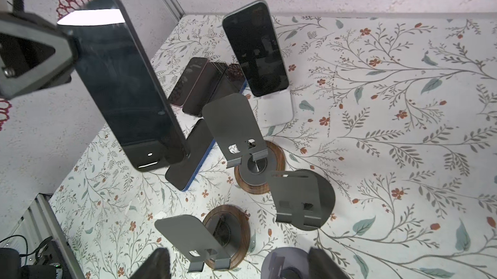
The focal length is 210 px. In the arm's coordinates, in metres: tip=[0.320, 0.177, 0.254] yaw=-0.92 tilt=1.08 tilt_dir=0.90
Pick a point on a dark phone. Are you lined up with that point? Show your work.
Dark phone: at (181, 174)
Spot straight below the gripper: (314, 272)
Error right in the image ≈ -0.234 m
Error up in the image ≈ 0.170 m
Image right, in the arm's axes = (cos(yaw), sin(yaw)) = (cos(-0.92), sin(-0.92)) = (0.606, -0.796)
Image up, in the arm's axes = (-sin(yaw), cos(yaw)) = (0.796, 0.606)
Move = error right * image right + error up * image up = -0.234 * (0.606, -0.796) + 0.170 * (0.796, 0.606) = (-0.006, 0.289) m
Target = tip + move = (0.320, 0.177) + (-0.006, 0.289) = (0.314, 0.466) m
Length of the move = sqrt((-0.006)^2 + 0.289^2) = 0.289 m
Lined up (within 0.02 m)? 0.289 >= 0.02, so no
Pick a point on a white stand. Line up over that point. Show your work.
White stand: at (274, 111)
Spot straight below the gripper: (314, 272)
Error right in the image ≈ -0.024 m
Error up in the image ≈ 0.249 m
Image right, in the arm's axes = (cos(yaw), sin(yaw)) = (cos(-0.92), sin(-0.92)) = (0.606, -0.796)
Image up, in the arm's axes = (-sin(yaw), cos(yaw)) = (0.796, 0.606)
Move = error right * image right + error up * image up = -0.024 * (0.606, -0.796) + 0.249 * (0.796, 0.606) = (0.184, 0.170) m
Target = tip + move = (0.320, 0.177) + (0.184, 0.170) = (0.504, 0.347) m
Length of the move = sqrt(0.184^2 + 0.170^2) = 0.251 m
Lined up before the move (within 0.02 m)? 0.251 >= 0.02, so no
